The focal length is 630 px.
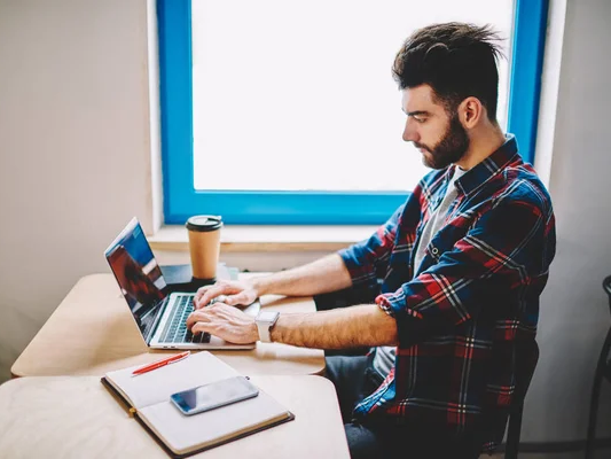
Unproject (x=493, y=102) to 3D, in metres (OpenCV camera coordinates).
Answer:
(0.42, -0.28, 1.40)

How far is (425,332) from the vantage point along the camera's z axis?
1.26 meters

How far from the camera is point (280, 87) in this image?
2.06m

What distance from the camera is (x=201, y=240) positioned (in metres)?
1.64

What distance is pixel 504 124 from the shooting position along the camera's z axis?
2090 millimetres

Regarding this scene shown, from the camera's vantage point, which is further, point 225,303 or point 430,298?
point 225,303

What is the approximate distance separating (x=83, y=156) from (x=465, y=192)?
112 cm

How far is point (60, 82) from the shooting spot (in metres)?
1.82

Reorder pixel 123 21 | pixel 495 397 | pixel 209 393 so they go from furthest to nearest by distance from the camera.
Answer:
pixel 123 21 > pixel 495 397 > pixel 209 393

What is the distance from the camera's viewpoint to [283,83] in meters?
2.06

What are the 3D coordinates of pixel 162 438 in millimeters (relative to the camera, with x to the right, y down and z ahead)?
(-216, 316, 955)

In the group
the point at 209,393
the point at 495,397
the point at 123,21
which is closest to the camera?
the point at 209,393

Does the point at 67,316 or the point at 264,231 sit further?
the point at 264,231

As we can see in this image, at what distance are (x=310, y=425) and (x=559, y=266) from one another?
4.22 feet

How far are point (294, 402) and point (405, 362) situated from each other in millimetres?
331

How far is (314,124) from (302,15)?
13.6 inches

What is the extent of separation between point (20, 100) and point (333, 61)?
3.12ft

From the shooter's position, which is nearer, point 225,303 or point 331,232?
point 225,303

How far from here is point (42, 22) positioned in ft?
5.84

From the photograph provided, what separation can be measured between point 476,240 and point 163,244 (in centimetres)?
101

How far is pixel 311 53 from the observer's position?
6.68 feet

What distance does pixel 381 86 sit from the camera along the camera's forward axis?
207 cm

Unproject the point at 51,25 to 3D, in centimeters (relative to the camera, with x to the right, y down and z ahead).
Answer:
(-72, -57, 178)
